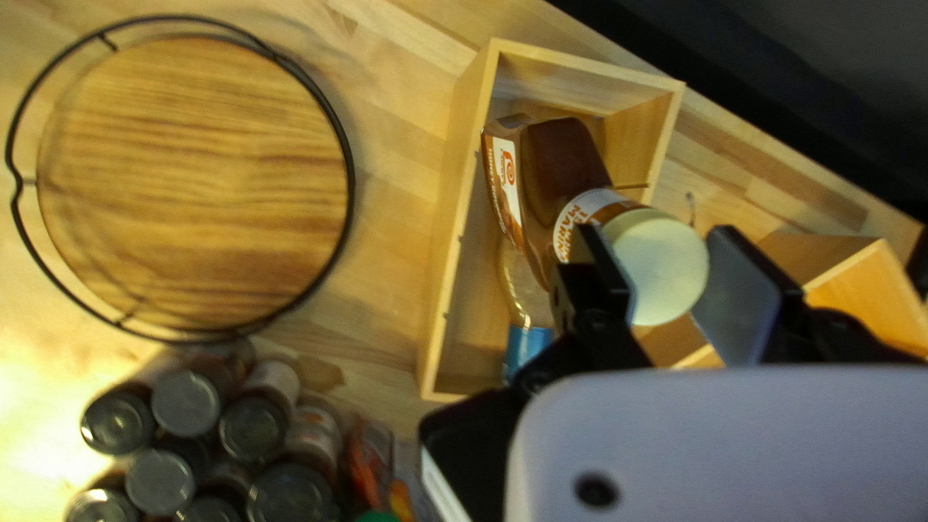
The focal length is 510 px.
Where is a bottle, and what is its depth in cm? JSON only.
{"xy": [256, 415], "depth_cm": 34.2}
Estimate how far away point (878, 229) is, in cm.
56.0
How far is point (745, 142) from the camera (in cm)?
52.1
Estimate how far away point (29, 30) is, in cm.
39.2
